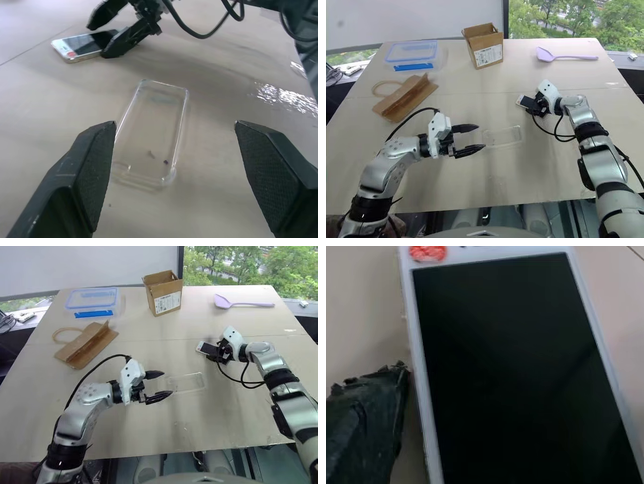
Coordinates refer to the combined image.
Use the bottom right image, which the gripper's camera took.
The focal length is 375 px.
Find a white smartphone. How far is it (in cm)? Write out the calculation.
Position in the image: (517, 404)
Edges: (421, 422), (619, 394)
Size in the image = √((619 − 421)² + (422 − 394)²) = 200 px
Real size ≈ 5.3 cm
Distance from the camera = focal length × real size / size in the image = 375 × 5.3 / 200 = 9.9 cm
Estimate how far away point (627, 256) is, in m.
0.141
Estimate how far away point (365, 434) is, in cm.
6.9
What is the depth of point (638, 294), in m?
0.135
